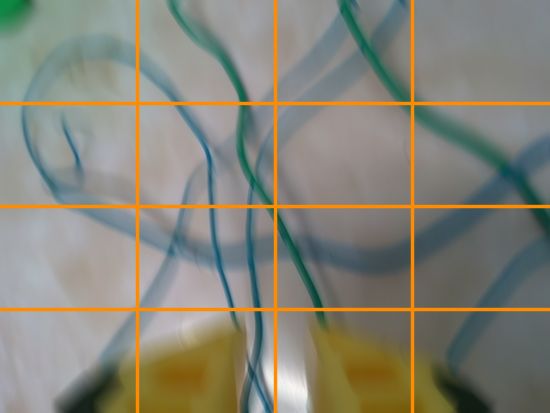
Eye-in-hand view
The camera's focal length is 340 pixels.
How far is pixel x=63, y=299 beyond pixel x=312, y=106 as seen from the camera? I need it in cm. About 3.8 centimetres
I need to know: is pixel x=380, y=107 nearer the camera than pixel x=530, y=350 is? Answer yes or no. No
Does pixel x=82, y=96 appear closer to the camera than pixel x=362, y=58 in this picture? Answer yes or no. No
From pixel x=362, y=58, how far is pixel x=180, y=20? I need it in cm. About 9.3 centimetres
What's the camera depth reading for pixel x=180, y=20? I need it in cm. About 16.4 centimetres
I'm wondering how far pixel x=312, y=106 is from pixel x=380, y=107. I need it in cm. About 2.6 centimetres
